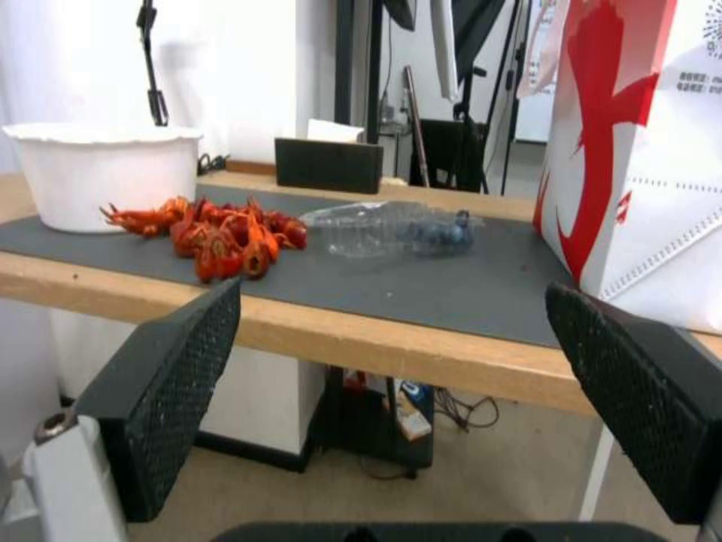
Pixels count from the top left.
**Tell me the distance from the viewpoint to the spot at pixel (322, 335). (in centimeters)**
Close to 29.4 centimeters.

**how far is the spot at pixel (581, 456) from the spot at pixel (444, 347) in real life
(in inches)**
approx 54.8 inches

